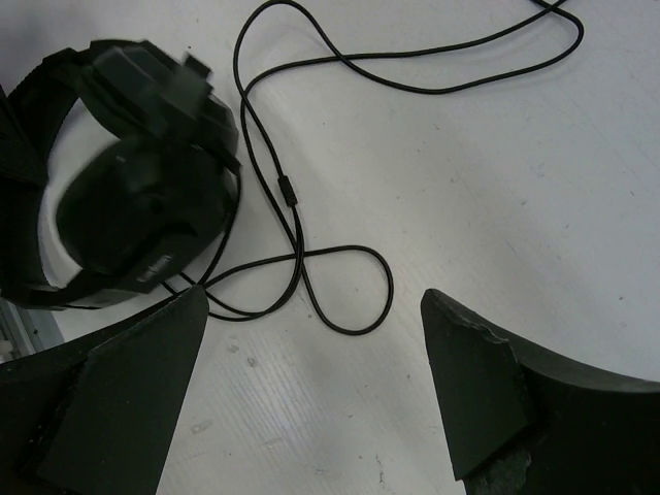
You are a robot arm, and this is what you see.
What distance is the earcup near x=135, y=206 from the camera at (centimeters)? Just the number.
19.2
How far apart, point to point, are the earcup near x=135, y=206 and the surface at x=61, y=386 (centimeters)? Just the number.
14.0
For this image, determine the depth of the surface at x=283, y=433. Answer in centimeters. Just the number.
25.2
